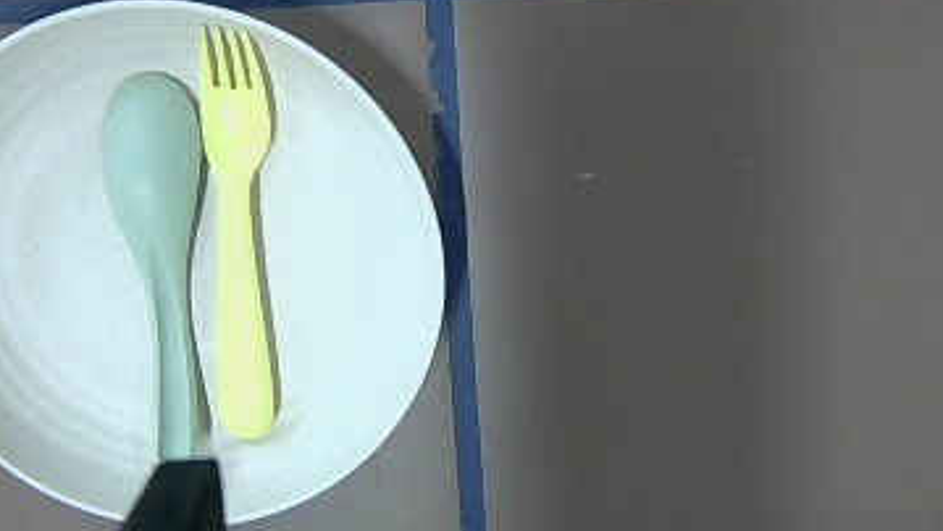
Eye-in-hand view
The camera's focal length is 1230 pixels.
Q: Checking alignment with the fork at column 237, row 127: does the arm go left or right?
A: left
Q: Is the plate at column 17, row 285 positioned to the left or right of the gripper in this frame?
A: left
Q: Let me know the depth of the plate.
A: 467 mm
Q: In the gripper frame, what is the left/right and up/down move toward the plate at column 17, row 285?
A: left by 203 mm, then down by 61 mm
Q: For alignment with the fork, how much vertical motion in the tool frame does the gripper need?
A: up by 2 mm
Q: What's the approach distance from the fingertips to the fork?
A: 285 mm
